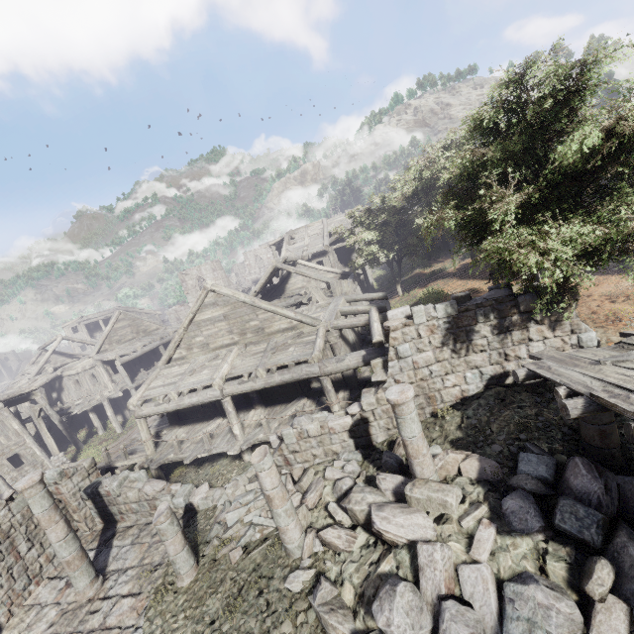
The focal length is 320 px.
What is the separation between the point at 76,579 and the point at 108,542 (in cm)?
224

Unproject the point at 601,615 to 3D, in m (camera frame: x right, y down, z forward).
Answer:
(3.85, 4.04, 4.29)

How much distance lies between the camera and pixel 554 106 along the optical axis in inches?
265

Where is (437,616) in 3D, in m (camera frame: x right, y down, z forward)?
(1.88, 4.67, 4.95)

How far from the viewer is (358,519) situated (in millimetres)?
7215

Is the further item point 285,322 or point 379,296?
point 379,296

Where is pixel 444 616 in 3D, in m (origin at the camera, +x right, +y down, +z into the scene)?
(1.89, 4.45, 4.71)

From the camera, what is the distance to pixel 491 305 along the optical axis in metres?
8.31

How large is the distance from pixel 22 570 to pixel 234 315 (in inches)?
422

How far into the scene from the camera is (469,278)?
1883 cm

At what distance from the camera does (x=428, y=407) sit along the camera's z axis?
30.3ft

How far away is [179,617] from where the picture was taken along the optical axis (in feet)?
25.0

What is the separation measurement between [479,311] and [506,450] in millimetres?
3373

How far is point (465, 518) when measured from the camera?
584 cm

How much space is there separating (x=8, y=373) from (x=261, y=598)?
286 feet

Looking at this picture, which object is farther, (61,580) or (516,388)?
(61,580)

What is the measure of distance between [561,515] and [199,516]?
1056cm

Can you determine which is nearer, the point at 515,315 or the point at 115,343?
the point at 515,315

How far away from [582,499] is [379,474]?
12.8 ft

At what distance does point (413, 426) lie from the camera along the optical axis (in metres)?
6.55

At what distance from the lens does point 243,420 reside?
12969mm

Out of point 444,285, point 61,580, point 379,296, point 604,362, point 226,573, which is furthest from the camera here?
point 444,285

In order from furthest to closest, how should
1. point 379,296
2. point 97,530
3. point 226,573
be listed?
point 379,296 → point 97,530 → point 226,573
